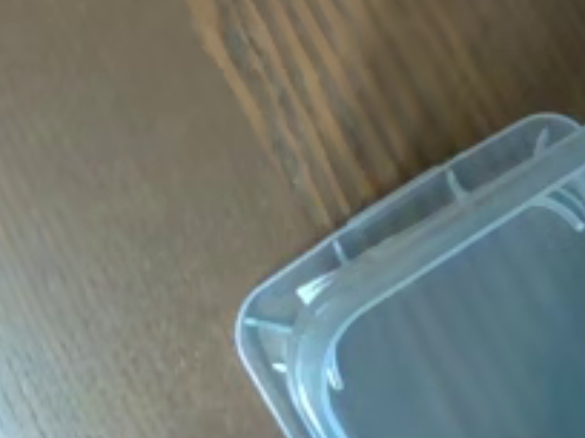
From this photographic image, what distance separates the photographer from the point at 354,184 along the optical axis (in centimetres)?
32.3

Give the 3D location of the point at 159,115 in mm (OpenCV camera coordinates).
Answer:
(-45, -35, 314)

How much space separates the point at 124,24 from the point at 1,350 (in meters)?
0.12

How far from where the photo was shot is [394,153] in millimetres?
326

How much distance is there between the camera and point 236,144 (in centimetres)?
31.8

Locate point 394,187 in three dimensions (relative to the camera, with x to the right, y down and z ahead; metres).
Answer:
(0.035, -0.011, 0.325)

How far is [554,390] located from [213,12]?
0.574 feet

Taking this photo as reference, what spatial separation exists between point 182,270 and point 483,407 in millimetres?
111

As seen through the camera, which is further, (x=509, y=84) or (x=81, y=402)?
(x=509, y=84)

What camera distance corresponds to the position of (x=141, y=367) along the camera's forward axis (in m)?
0.31

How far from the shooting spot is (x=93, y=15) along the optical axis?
31.3 cm

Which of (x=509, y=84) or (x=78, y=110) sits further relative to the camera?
(x=509, y=84)

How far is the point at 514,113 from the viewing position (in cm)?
33.4

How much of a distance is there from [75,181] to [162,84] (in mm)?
44

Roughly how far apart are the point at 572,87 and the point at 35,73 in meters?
0.19

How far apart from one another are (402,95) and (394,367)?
0.09m

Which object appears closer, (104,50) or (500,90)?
(104,50)

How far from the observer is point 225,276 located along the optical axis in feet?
1.03

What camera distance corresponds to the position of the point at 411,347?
1.048 feet

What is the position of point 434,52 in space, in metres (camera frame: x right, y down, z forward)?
(0.051, -0.060, 0.330)

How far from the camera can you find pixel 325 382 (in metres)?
0.31
